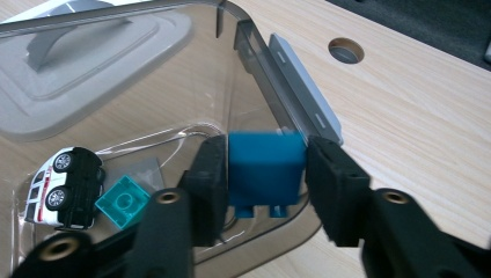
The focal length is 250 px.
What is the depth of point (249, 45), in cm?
15.6
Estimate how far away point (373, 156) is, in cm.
26.8
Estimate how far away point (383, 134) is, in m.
0.282
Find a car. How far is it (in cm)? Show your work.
Pixel: (67, 183)
Edges: (56, 228), (77, 148)
Span in pixels = sqrt((77 - 56)^2 + (228 - 148)^2) = 83 px
Physical span: about 6.1 cm
Depth = focal length * physical span / span in pixels = 250 * 6.1 / 83 = 18.4 cm
